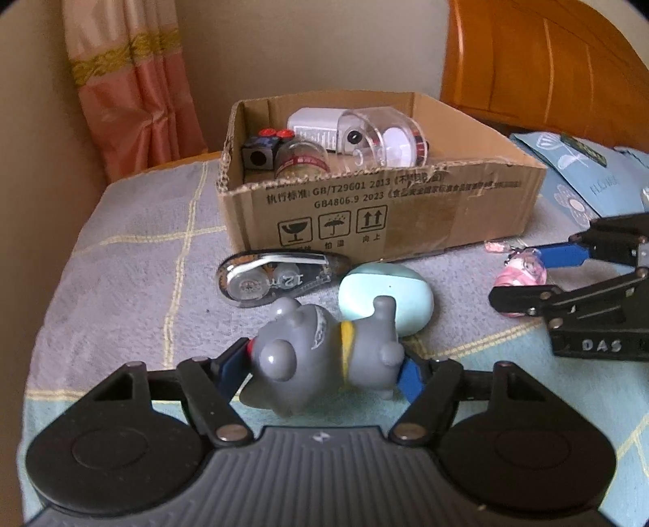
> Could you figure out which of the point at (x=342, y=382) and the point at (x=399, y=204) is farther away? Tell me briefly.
The point at (x=399, y=204), I'd say.
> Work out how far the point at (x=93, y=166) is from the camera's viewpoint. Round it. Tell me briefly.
19 in from the camera.
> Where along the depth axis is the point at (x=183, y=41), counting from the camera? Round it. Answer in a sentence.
That's 23 in.
